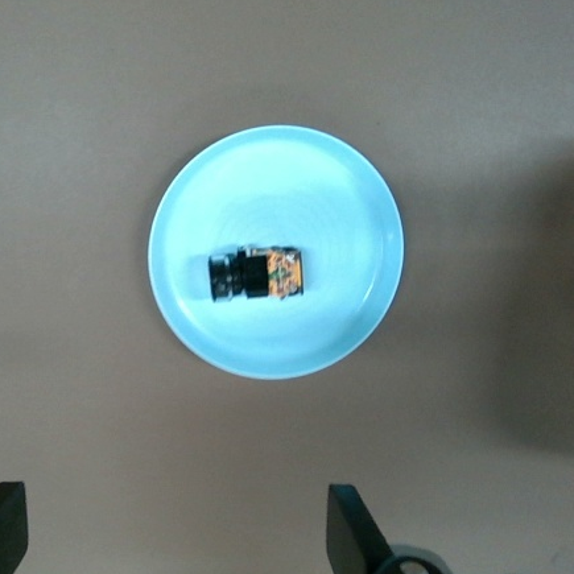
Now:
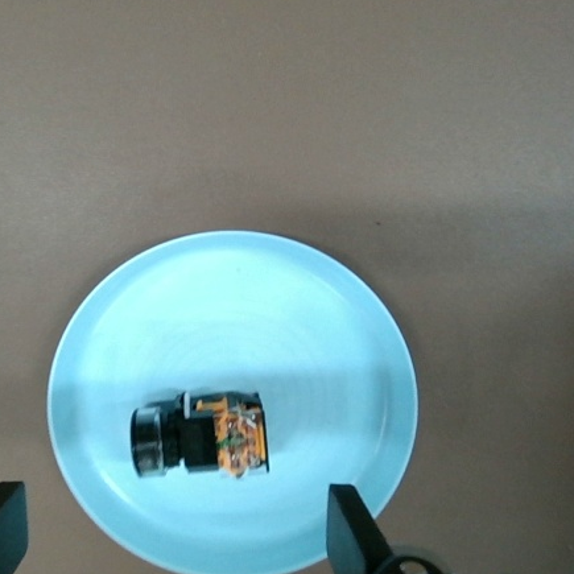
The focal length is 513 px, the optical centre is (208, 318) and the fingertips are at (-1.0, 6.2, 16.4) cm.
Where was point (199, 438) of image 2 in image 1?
[257, 270]
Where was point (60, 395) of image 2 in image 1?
[156, 252]
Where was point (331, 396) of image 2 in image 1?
[344, 246]
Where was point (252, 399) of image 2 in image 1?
[290, 247]
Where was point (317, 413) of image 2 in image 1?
[334, 257]
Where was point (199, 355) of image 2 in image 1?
[252, 219]
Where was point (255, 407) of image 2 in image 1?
[293, 250]
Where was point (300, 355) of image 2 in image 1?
[322, 218]
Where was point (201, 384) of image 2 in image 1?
[253, 240]
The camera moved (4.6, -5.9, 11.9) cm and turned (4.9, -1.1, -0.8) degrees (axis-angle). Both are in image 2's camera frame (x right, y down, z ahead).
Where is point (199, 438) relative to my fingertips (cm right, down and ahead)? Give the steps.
In image 1: (257, 270)
Lens distortion: small
With the camera's turn undone = (257, 270) rotated by (-4.9, 1.1, 0.8) degrees = (267, 315)
Shift in y = 315 - 438 = -123 px
Pixels from centre = 315 - 318 = -3 px
Depth = (focal length * move down - pixels from centre * move ahead) / shift = (513 * (-5.9) - (-3) * 11.9) / (-123) = (-3026.7 - (-35.7)) / (-123) = -2991 / (-123) = 24.3 cm
Right of the camera = (x - centre x) * depth / focal length = (199 - 208) * 24.3 / 513 = -0.4 cm
Down from the camera = (y - centre y) * depth / focal length = (438 - 318) * 24.3 / 513 = 5.7 cm
Offset = (right, down, depth) - fingertips = (-0.4, 5.7, 24.3) - (-1.0, 6.2, 16.4) = (0.6, -0.5, 7.9) cm
Would the fingertips close on that exact spot? no
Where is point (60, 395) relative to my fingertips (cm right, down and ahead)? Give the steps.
In image 1: (156, 252)
Lens distortion: small
With the camera's turn undone = (156, 252) rotated by (-4.9, 1.1, 0.8) degrees = (167, 296)
Shift in x = 167 - 60 = 107 px
Pixels from centre = 167 - 208 = -41 px
Depth = (focal length * move right - pixels from centre * move ahead) / shift = (513 * 4.6 - (-41) * 11.9) / 107 = (2359.8 - (-487.9)) / 107 = 2847.7 / 107 = 26.6 cm
Right of the camera = (x - centre x) * depth / focal length = (60 - 208) * 26.6 / 513 = -7.7 cm
Down from the camera = (y - centre y) * depth / focal length = (395 - 318) * 26.6 / 513 = 4.0 cm
Offset = (right, down, depth) - fingertips = (-7.7, 4.0, 26.6) - (-1.0, 6.2, 16.4) = (-6.7, -2.2, 10.2) cm
Would the fingertips close on that exact spot? no
